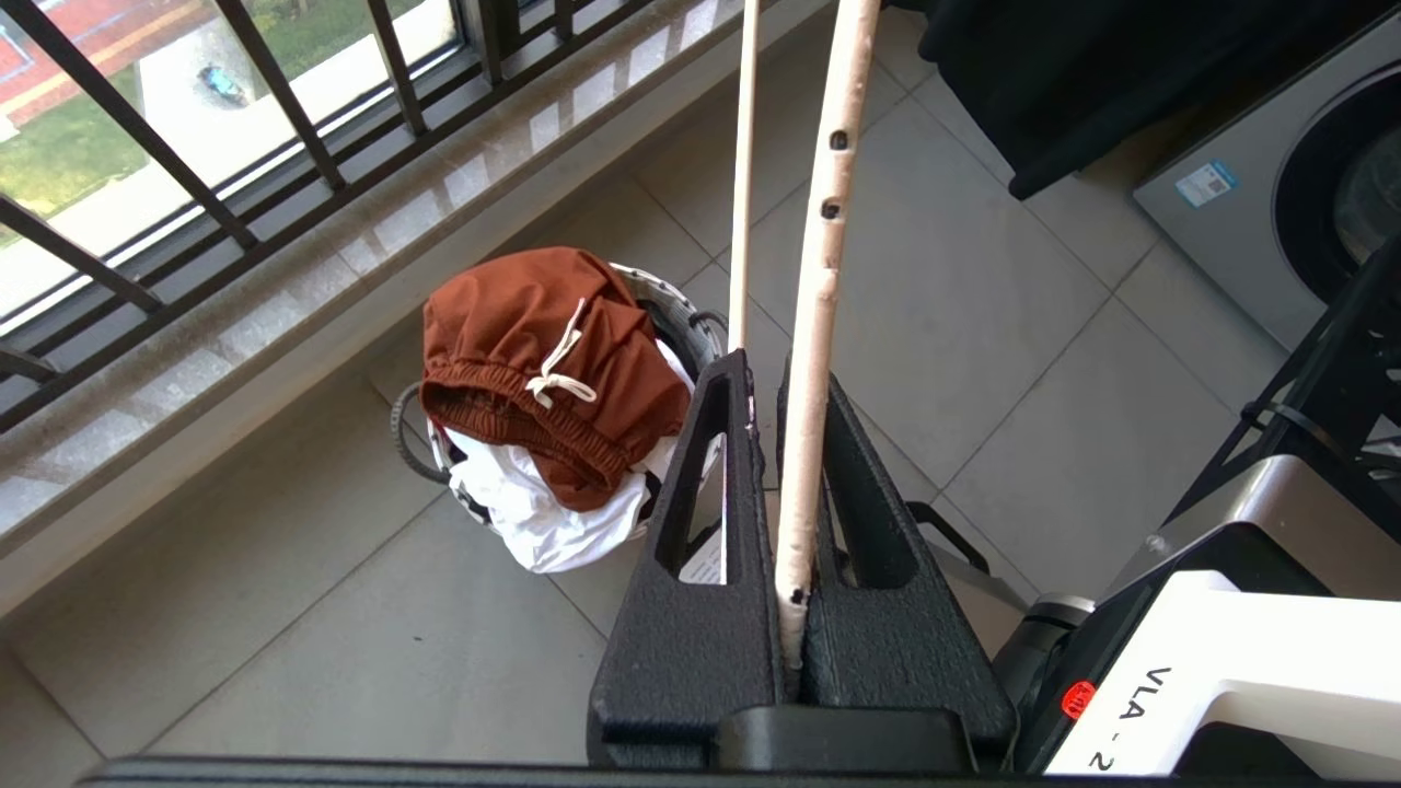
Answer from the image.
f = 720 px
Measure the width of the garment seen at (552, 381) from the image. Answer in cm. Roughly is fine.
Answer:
29
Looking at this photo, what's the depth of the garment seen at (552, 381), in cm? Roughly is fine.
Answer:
77
